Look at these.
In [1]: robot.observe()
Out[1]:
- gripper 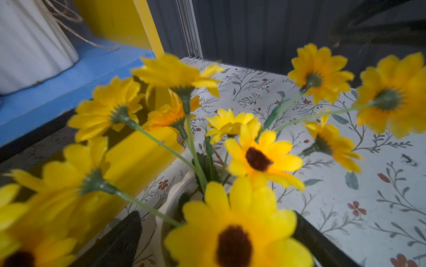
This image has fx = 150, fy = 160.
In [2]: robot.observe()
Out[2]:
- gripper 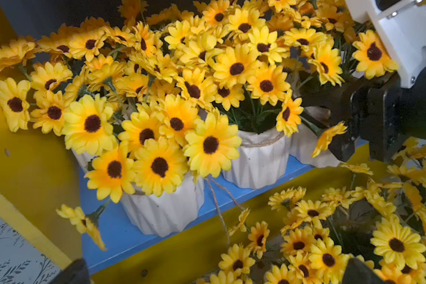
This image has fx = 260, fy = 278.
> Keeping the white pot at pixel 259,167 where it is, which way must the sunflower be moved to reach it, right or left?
Right.
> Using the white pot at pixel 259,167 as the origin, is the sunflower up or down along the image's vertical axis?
Up.
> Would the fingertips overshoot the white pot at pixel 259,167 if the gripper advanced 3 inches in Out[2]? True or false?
False.
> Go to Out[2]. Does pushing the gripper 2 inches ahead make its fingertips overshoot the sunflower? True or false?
False.
